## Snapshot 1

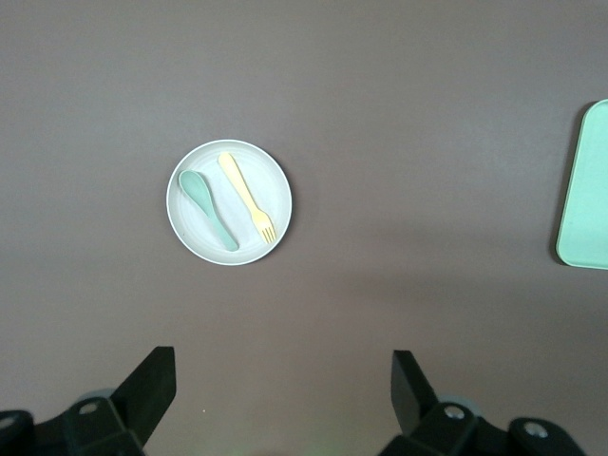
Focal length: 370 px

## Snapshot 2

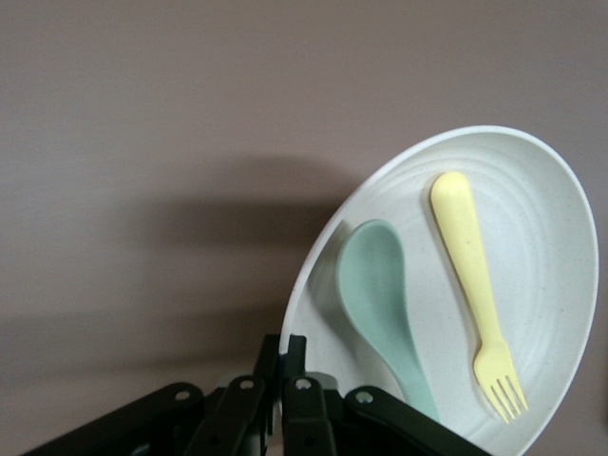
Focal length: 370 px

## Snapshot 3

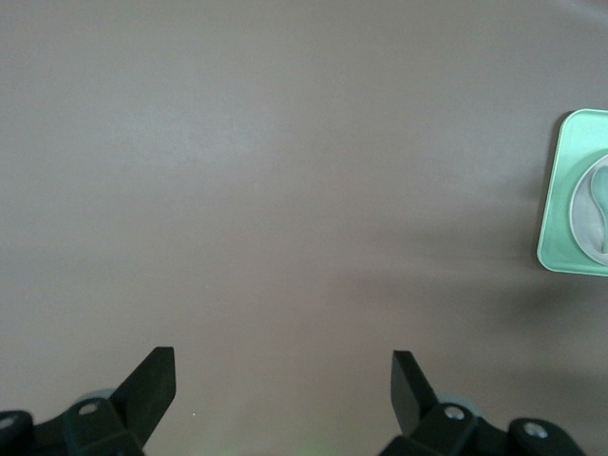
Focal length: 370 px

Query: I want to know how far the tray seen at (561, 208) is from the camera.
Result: approximately 60.7 centimeters
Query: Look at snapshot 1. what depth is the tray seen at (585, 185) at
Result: approximately 58.5 centimeters
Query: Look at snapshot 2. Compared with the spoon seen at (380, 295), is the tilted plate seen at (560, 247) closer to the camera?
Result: no
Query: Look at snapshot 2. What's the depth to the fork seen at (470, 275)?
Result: approximately 19.8 centimeters
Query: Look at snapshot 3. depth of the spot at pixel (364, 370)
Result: approximately 65.3 centimeters
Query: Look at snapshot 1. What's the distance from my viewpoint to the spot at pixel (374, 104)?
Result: approximately 58.0 centimeters
